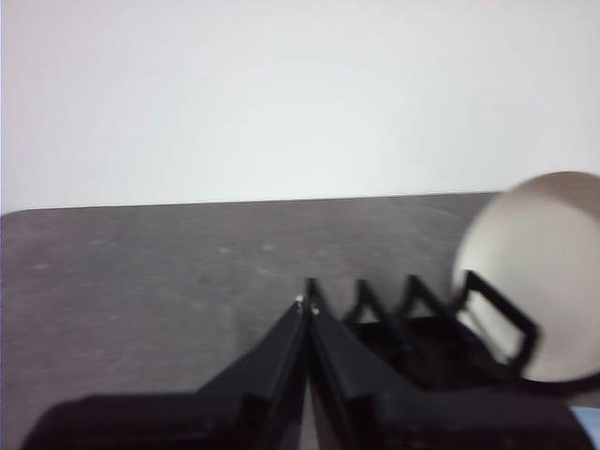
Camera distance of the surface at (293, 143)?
~77.9 centimeters
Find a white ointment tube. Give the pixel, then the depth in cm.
No white ointment tube in view, so I can't say.
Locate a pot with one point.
This photo doesn't show any pot.
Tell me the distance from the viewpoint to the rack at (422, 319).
~45.2 centimeters
